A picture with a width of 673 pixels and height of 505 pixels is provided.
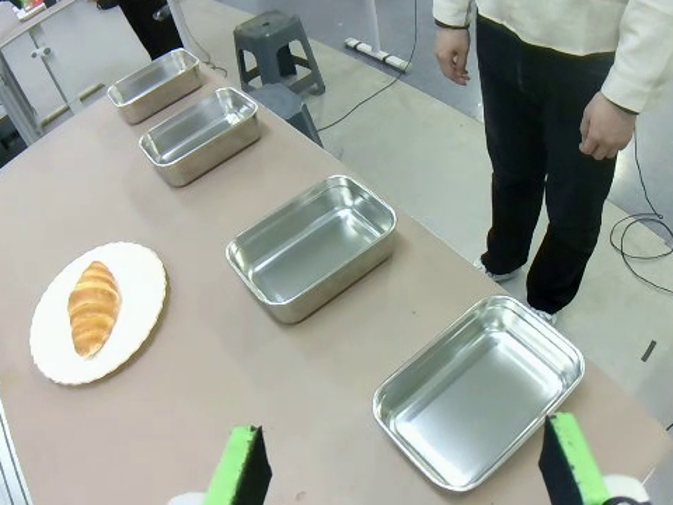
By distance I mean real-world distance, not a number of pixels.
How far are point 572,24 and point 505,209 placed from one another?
0.696 meters

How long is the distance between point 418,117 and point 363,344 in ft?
6.211

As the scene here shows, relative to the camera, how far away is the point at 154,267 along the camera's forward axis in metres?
0.654

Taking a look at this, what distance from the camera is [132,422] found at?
52.8 cm

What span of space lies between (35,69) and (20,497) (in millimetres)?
4022

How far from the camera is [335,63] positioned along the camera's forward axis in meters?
2.712

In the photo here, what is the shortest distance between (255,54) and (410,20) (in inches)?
45.39

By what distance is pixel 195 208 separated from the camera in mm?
735

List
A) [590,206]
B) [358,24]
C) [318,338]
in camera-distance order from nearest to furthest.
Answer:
[318,338] < [590,206] < [358,24]

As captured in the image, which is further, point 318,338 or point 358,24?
point 358,24

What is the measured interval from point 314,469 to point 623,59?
68.9 cm

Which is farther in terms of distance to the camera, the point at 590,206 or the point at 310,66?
the point at 310,66

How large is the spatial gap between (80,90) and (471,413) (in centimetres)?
343.9

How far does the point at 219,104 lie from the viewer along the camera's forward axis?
2.778 ft

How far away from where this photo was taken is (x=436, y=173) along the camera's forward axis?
6.569 feet

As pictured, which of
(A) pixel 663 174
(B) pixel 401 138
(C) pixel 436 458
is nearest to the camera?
(C) pixel 436 458

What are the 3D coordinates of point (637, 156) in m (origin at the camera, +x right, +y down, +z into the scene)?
(1.254, -0.431, 1.847)

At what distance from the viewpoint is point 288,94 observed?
1.740 meters

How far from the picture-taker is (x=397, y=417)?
1.562ft

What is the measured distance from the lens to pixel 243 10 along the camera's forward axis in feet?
11.474

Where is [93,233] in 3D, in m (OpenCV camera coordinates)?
(-0.389, -0.036, 0.746)

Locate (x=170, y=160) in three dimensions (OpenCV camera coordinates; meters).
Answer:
(-0.280, -0.157, 0.815)

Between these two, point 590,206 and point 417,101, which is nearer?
point 590,206
